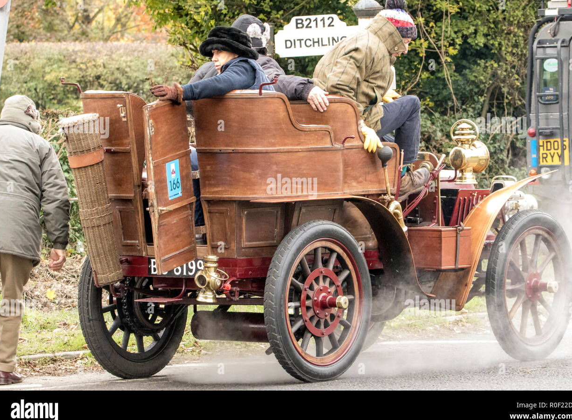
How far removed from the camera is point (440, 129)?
1363 cm

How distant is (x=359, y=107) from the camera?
18.7 ft

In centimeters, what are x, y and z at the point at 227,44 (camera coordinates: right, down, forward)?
(-36, -102, 534)

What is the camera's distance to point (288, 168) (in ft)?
16.8

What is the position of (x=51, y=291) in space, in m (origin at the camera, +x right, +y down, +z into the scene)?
(-2.30, 0.80, 8.50)

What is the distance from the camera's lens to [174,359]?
6.98 m

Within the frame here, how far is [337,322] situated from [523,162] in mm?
9853

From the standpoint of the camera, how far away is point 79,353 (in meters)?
6.85

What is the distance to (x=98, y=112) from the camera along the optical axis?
5.24 metres

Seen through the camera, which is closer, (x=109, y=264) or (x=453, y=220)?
(x=109, y=264)

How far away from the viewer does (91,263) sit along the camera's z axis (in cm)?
526

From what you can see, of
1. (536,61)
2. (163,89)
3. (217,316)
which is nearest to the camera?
(163,89)

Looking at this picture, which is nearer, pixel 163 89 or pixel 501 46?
pixel 163 89

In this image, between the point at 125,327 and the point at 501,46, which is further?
the point at 501,46

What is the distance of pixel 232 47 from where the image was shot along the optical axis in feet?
17.5

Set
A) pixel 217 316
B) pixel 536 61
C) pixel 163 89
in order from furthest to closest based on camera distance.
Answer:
pixel 536 61, pixel 217 316, pixel 163 89

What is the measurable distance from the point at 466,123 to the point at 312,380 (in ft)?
10.7

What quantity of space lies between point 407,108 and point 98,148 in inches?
90.7

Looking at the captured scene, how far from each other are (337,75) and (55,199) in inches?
80.6

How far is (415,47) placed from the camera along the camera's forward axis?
12.7 meters

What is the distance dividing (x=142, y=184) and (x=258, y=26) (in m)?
1.84

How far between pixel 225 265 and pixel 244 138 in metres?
0.77

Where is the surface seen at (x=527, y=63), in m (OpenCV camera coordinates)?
(3.68, -2.23, 13.14)
